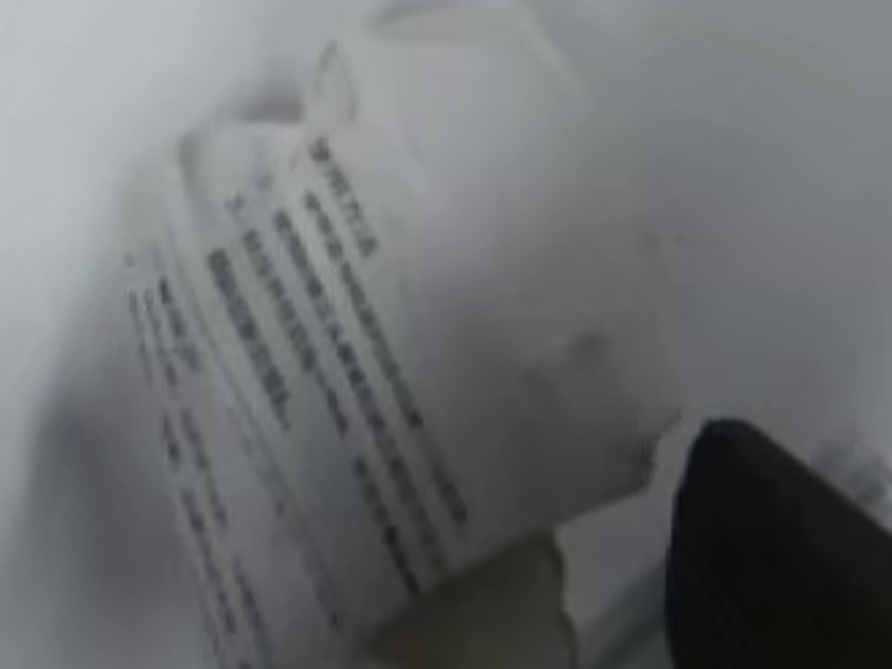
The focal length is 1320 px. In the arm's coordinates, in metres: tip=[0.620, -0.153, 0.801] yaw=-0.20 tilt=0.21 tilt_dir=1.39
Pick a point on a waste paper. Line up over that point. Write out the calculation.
Waste paper: pixel (392, 392)
Going straight down, the gripper lands at: (329, 538)
Offset right in the picture ≈ 0.005 m
Offset up in the picture ≈ 0.014 m
Picture right, in the arm's axes = (cos(yaw), sin(yaw)) = (cos(-0.20), sin(-0.20)) = (0.980, -0.199)
Picture up, in the arm's axes = (-sin(yaw), cos(yaw)) = (0.199, 0.980)
Move = offset right × picture right + offset up × picture up = 0.005 × (0.980, -0.199) + 0.014 × (0.199, 0.980) = (0.008, 0.013) m
Goal = tip + move = (0.620, -0.153) + (0.008, 0.013) = (0.628, -0.140) m
Length of the move = √(0.008² + 0.013²) = 0.015 m
Lined up to begin with (within 0.02 m)? 0.015 < 0.02, so yes
